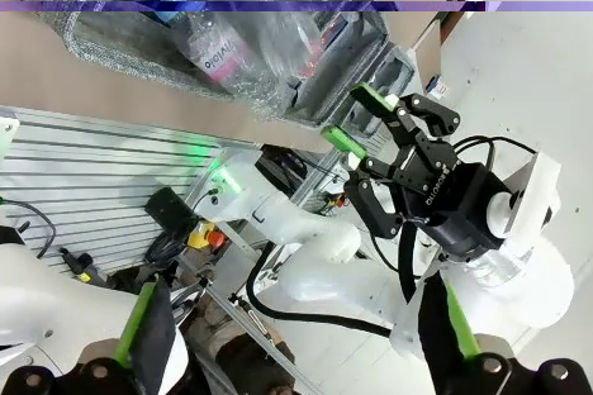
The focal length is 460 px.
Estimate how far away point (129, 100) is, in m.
0.498
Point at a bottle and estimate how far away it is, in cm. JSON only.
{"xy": [208, 42], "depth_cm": 41.9}
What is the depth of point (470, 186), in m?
0.359
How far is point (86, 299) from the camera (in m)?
0.400
